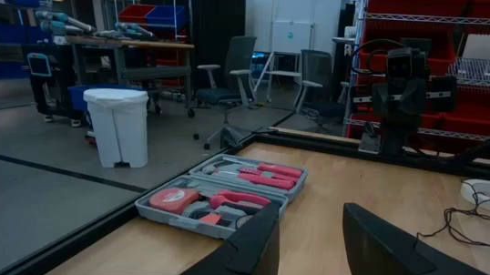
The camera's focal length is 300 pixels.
The straight-line distance between the gripper tips and the toolbox at (206, 203) is 367 mm.
